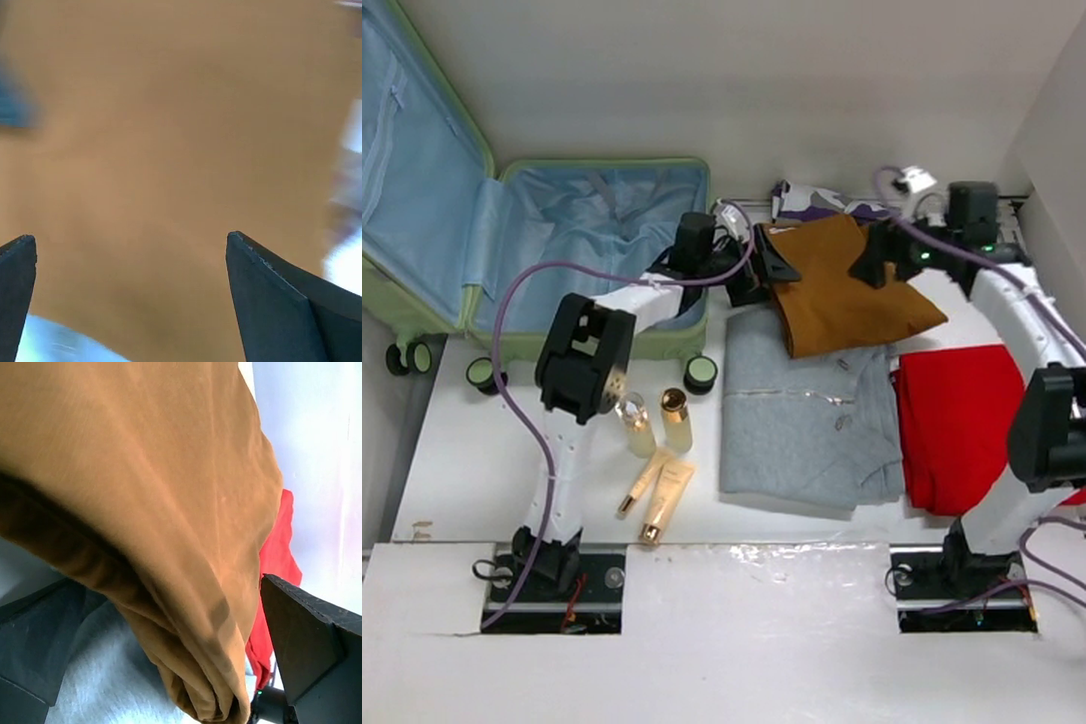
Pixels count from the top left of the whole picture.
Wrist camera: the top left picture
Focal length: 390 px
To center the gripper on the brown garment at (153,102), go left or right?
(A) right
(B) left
(A)

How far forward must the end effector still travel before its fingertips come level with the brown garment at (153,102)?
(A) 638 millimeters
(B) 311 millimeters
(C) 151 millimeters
(C)

